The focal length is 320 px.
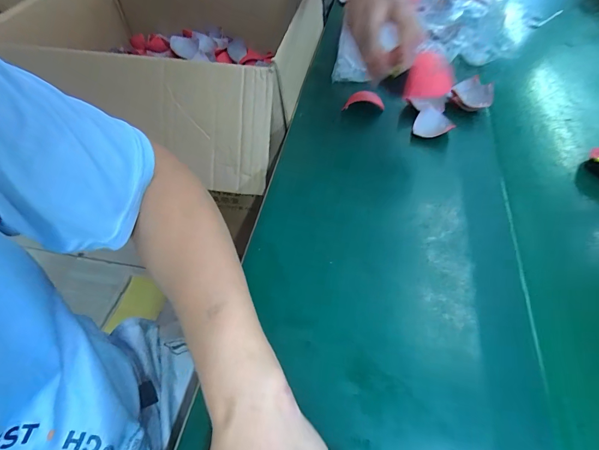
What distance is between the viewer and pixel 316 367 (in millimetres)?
300

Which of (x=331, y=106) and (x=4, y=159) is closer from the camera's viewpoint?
(x=4, y=159)

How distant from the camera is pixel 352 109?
51.4cm

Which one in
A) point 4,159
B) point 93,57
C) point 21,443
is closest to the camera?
point 4,159

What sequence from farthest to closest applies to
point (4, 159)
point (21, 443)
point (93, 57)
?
point (93, 57) → point (21, 443) → point (4, 159)

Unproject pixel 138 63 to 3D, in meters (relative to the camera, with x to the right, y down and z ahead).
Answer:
(-0.224, -0.225, 0.454)

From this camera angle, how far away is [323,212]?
1.415ft

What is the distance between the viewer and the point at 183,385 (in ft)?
1.326

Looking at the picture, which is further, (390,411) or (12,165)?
(390,411)

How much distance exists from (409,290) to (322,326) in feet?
0.323

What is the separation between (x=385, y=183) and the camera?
44.4cm

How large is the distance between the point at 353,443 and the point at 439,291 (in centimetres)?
16.5

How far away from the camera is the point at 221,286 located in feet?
0.852

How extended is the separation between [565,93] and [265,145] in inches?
20.55

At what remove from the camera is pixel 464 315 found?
0.319 m

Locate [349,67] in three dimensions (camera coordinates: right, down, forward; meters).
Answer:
(0.086, -0.265, 0.547)

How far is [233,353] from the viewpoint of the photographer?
0.234 meters

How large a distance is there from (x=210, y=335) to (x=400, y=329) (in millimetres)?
177

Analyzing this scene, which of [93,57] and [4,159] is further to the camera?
[93,57]

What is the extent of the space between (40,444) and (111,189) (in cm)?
19.8

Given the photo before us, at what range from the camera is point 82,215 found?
0.784 ft

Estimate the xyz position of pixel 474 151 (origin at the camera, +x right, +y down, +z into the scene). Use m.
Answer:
(0.244, -0.102, 0.450)

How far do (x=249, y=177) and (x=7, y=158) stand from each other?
305 mm
